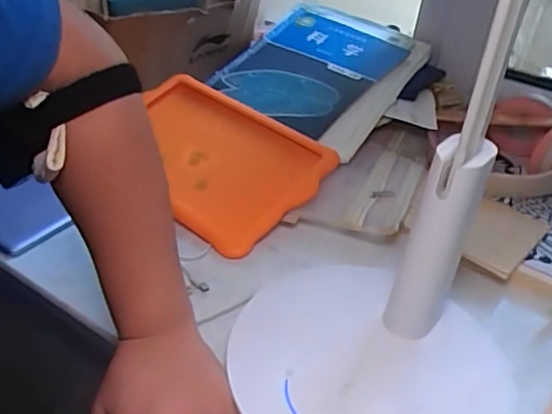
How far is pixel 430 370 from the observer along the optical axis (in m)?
0.433

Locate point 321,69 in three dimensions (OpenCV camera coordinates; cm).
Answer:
(5.8, -17.5, 72.5)

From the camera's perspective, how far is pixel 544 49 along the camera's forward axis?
804mm

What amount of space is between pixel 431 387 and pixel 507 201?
305mm

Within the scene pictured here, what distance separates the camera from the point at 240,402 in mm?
391

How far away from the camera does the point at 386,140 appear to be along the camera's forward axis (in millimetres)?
709

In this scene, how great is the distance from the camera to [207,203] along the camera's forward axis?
58.4cm

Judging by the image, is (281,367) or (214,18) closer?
(281,367)

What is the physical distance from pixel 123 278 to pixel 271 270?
16.7cm

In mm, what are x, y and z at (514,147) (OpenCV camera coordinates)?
(304, -76, 723)

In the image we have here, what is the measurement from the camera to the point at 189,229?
568 mm

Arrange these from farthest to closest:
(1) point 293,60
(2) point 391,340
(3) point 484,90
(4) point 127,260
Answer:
1. (1) point 293,60
2. (2) point 391,340
3. (4) point 127,260
4. (3) point 484,90

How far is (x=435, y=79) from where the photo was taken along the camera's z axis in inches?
29.60

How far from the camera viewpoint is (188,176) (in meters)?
0.615

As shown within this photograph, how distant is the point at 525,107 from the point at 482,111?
1.260 feet

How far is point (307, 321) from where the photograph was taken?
1.541 ft

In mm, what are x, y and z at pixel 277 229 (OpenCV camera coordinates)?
(2, 23, 578)

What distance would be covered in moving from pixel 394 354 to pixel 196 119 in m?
0.377

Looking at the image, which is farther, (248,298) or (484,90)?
(248,298)

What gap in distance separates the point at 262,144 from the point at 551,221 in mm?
328

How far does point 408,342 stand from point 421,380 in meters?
0.035

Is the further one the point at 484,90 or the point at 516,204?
the point at 516,204

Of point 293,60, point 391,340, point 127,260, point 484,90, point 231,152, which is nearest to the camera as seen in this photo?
point 484,90
